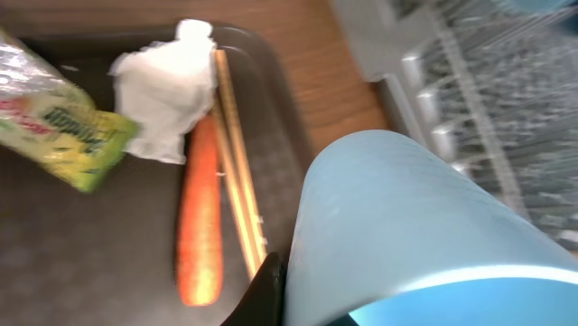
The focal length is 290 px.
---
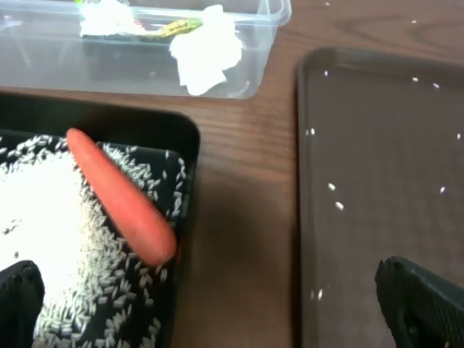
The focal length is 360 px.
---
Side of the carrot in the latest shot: left.
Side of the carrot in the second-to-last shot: left.
